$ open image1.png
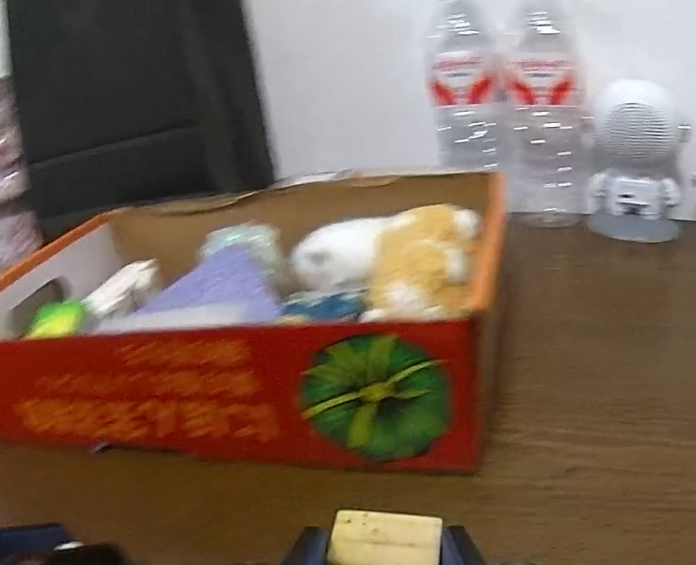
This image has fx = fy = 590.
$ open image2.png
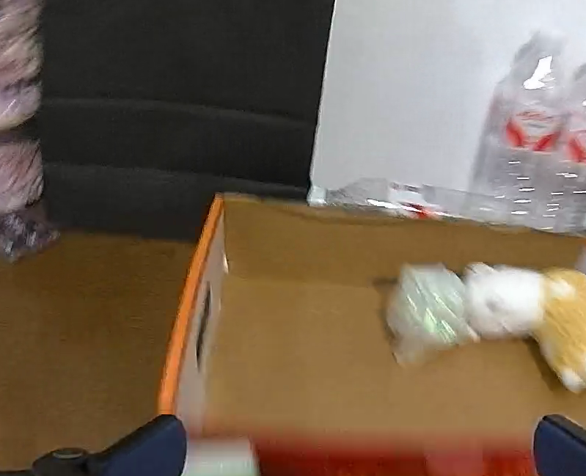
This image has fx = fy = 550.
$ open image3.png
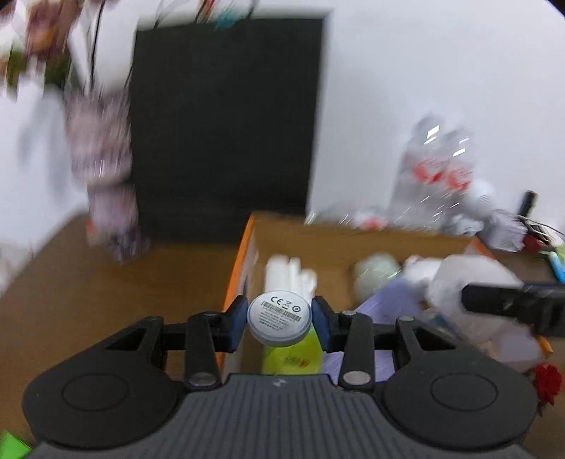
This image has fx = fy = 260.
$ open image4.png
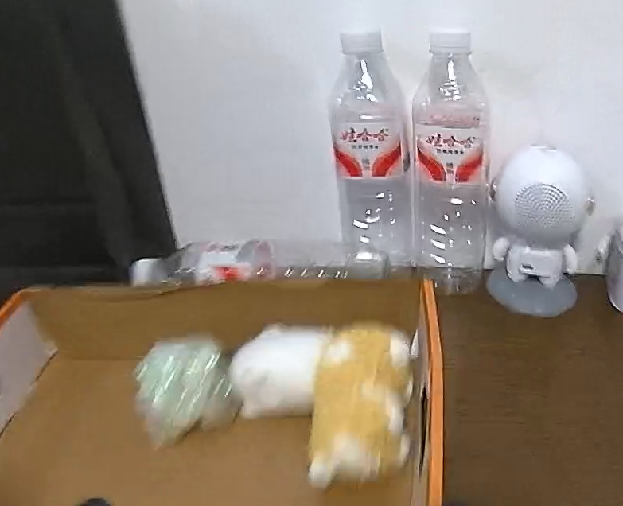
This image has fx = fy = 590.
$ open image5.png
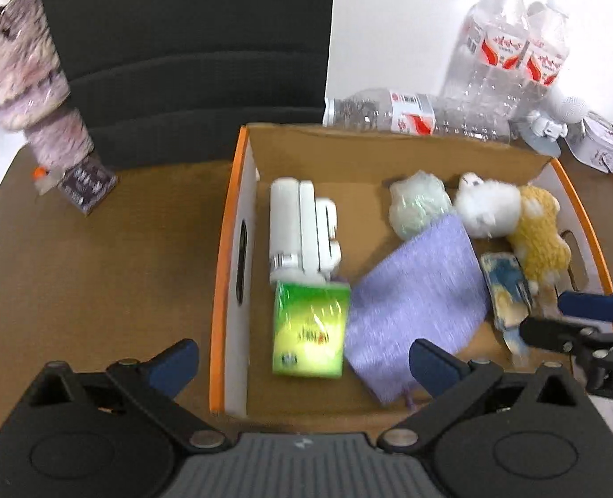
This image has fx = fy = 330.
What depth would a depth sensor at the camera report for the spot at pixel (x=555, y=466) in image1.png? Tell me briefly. The depth is 0.213 m.
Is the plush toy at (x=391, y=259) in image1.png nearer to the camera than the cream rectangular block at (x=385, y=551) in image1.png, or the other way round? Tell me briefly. The cream rectangular block sits closer.
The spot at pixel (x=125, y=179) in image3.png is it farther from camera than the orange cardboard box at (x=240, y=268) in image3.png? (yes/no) Yes.
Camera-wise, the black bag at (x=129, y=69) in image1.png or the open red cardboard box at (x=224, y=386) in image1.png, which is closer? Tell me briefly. The open red cardboard box is nearer the lens.
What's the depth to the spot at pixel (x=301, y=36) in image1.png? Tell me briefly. It's about 0.537 m away.
